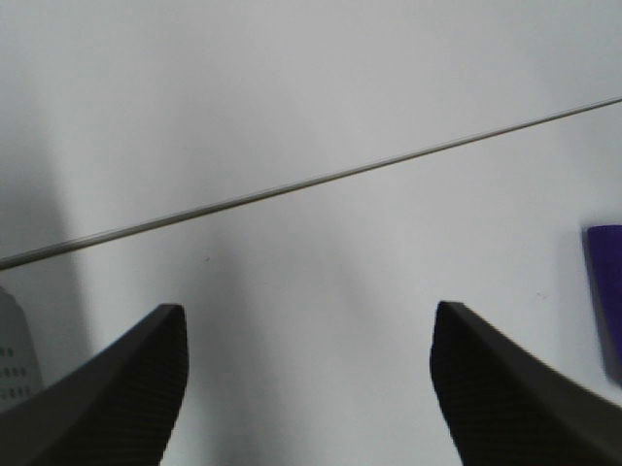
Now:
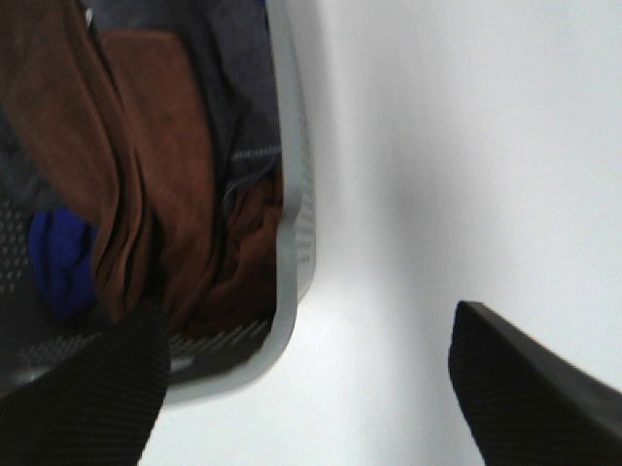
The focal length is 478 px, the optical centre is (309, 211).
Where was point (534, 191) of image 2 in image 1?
out of view
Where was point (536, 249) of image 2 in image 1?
out of view
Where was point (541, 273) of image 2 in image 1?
out of view
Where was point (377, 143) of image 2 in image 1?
out of view
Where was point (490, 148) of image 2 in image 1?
out of view
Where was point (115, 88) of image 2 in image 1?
out of view
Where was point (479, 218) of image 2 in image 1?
out of view
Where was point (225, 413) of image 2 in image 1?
out of view
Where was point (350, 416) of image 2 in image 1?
out of view
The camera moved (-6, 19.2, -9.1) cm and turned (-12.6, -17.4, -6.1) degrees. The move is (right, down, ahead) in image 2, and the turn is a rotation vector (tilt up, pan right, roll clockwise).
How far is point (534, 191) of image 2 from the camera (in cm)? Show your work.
Same point in image 1: out of view, so can't triangulate
Depth ≈ 39.9 cm
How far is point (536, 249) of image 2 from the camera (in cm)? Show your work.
Same point in image 1: out of view, so can't triangulate
Depth ≈ 39.5 cm
